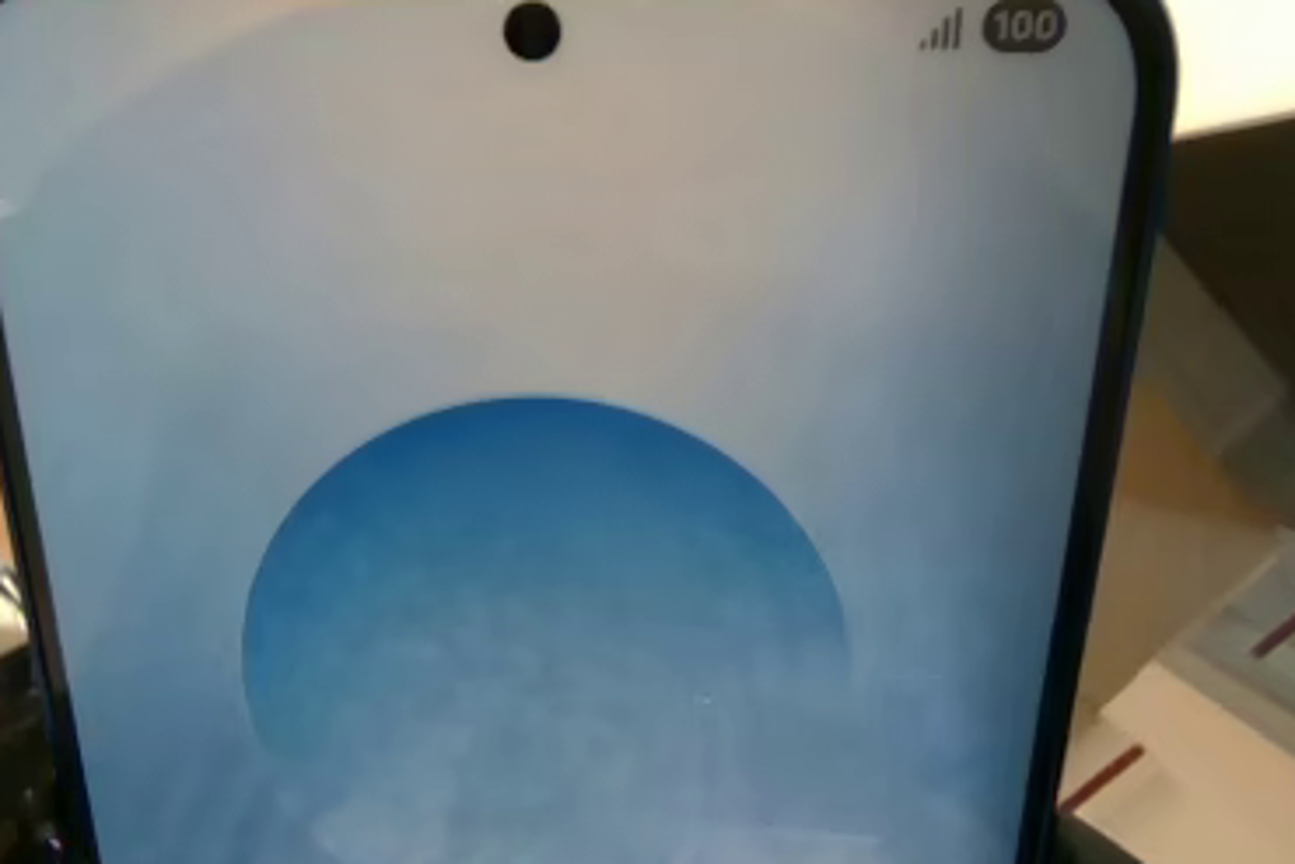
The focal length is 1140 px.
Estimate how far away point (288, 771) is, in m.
0.088
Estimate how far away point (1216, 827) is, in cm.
230.7
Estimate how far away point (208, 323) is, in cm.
7.7
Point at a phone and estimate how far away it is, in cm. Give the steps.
Pixel: (554, 271)
Edges: (12, 515), (1104, 515)
Size in the image = 1104 - 12 = 1092 px
Physical size: about 7.7 cm
Distance from the camera = focal length * physical size / size in the image = 1140 * 7.7 / 1092 = 8.0 cm
